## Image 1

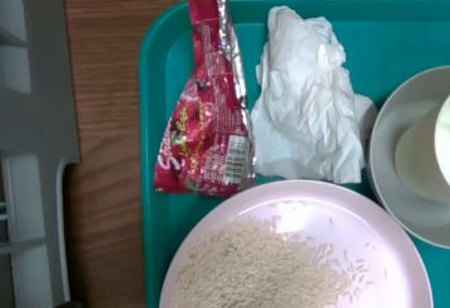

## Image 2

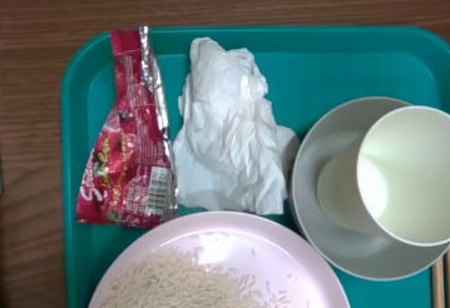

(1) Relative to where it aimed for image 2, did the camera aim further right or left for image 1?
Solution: left
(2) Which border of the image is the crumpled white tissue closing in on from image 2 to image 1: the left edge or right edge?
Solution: right edge
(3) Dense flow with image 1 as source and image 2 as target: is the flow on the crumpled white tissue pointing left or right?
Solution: left
